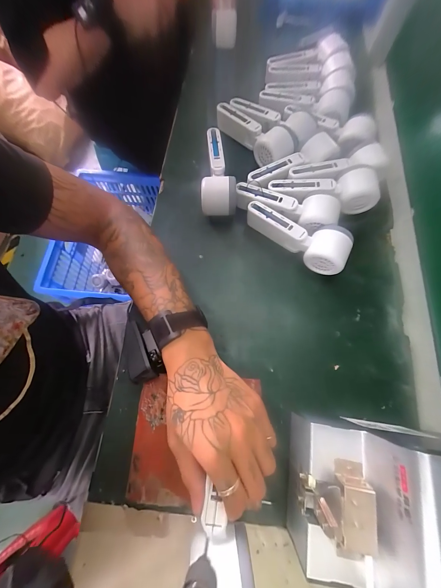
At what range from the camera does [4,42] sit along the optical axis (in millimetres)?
1124

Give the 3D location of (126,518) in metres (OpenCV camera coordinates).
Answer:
(-0.110, 0.264, 0.281)

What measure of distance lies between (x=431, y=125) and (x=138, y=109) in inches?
37.37

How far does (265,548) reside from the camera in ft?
0.898

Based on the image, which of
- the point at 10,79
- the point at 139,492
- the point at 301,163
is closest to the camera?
the point at 139,492

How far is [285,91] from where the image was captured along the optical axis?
437mm

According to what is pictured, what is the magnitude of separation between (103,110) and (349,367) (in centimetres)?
84.5

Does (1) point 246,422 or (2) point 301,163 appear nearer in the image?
(1) point 246,422

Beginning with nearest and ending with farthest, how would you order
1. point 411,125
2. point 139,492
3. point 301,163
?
point 139,492 < point 301,163 < point 411,125

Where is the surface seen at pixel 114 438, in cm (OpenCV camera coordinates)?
(-13.9, 18.9, 31.5)

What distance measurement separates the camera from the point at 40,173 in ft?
0.828

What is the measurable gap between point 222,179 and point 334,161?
0.604ft

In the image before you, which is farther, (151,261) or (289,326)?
(289,326)

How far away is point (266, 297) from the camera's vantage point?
0.367m

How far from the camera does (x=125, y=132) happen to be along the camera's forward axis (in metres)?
0.691

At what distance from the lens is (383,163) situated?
0.391 m

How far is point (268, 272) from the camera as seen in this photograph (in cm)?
37.6

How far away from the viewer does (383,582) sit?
0.201 meters

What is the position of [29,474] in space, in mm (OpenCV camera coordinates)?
(-286, 270, 358)

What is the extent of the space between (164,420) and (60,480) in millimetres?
270

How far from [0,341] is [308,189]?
0.451 metres

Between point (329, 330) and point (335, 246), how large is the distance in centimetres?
12.1

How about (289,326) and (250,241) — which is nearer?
(289,326)
